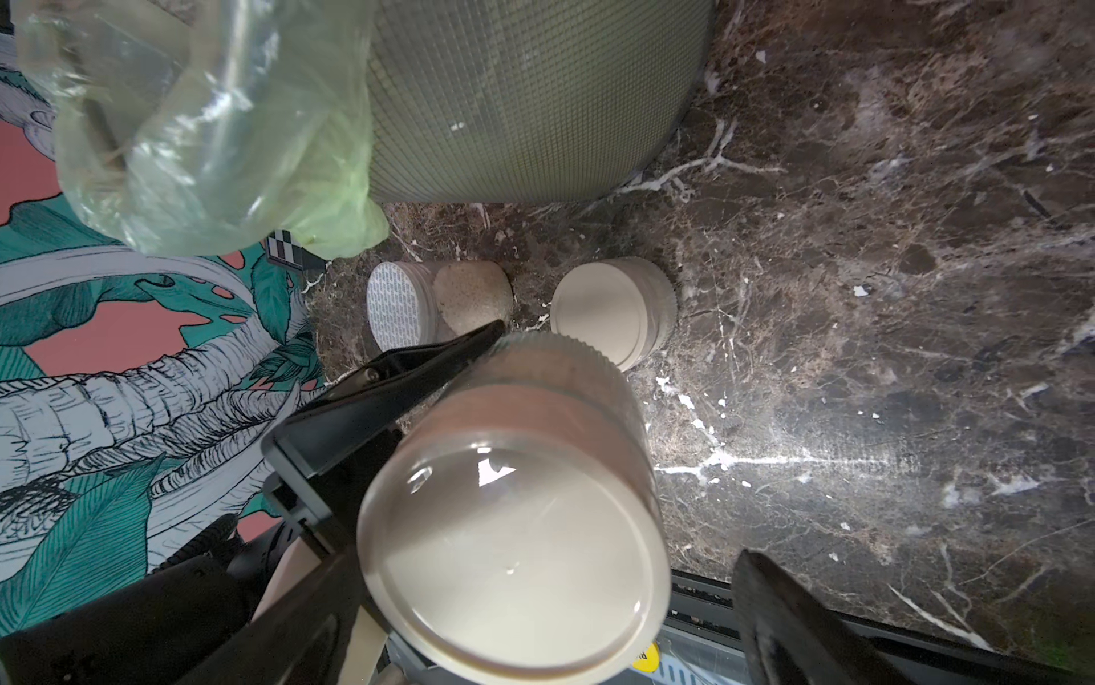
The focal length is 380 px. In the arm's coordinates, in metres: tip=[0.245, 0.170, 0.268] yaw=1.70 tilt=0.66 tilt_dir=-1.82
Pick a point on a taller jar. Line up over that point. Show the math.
Taller jar: pixel (473, 295)
Going straight down, the gripper lands at: (544, 571)
Gap right in the picture: about -0.228 m
Gap up in the picture: about 0.034 m
Picture right, in the arm's axes = (cos(yaw), sin(yaw)) = (cos(1.70), sin(1.70)) = (-0.129, 0.992)
Picture up, in the arm's axes = (-sin(yaw), cos(yaw)) = (-0.992, -0.129)
Move = gap right * picture right + gap up * picture up = -0.228 * (-0.129, 0.992) + 0.034 * (-0.992, -0.129) = (-0.004, -0.231) m
New position = tip + move = (0.245, 0.170) + (-0.004, -0.231) = (0.241, -0.061) m
Distance to move = sqrt((-0.004)^2 + (-0.231)^2) = 0.231 m
Lined up before the move (within 0.02 m)? 0.231 >= 0.02, so no
